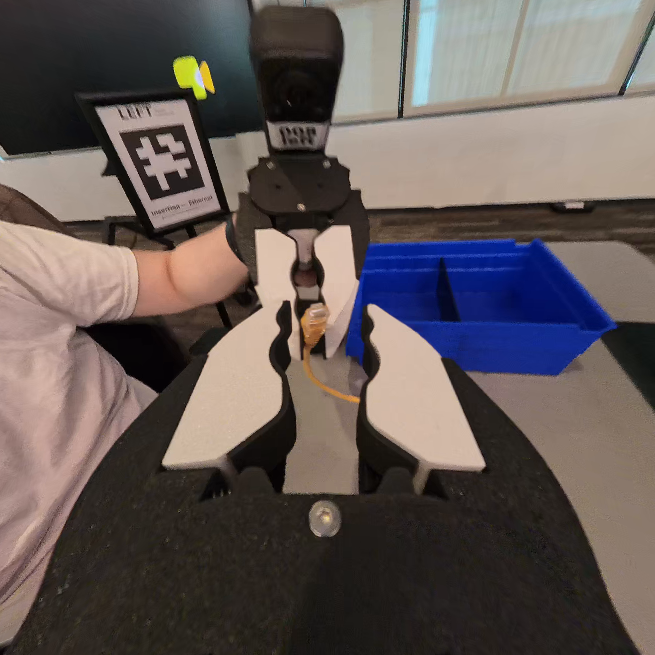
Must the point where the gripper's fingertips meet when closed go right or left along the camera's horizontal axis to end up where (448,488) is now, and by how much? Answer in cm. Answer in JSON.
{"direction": "right", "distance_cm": 2.6}

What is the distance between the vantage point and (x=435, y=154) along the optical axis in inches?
94.13

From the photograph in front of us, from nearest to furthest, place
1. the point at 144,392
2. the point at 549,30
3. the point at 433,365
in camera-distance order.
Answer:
the point at 433,365
the point at 144,392
the point at 549,30

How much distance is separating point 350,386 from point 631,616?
302 mm

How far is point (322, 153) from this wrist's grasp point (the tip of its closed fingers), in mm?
133

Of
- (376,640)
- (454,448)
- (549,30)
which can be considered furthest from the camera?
(549,30)

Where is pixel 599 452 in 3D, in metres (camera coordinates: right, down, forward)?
(0.293, 0.134, 0.296)

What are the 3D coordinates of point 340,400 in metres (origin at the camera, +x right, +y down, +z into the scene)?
(0.018, 0.100, 0.377)

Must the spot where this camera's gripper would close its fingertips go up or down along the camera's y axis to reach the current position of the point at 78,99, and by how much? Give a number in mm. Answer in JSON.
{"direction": "up", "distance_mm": 459}

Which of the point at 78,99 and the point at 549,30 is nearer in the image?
the point at 78,99

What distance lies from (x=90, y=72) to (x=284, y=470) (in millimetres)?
1980

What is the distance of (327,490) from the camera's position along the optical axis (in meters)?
0.296

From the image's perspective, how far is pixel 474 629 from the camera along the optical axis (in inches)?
1.49

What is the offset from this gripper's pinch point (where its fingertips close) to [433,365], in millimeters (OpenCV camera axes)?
(35, 22, -53)

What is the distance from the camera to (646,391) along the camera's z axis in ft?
1.115

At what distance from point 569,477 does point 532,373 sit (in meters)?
0.130

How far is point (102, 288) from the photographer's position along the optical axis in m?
0.350

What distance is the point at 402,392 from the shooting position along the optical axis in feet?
0.260

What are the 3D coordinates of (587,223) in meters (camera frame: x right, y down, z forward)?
(2.092, -0.838, 2.211)

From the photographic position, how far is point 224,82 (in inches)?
49.63

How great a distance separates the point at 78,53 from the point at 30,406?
5.948 feet

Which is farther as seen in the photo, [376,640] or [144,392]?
[144,392]

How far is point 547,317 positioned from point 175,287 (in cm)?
53.7

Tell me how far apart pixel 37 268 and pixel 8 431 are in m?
0.179

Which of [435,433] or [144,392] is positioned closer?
[435,433]

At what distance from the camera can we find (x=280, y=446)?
0.071 metres

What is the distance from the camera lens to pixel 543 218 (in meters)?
2.351
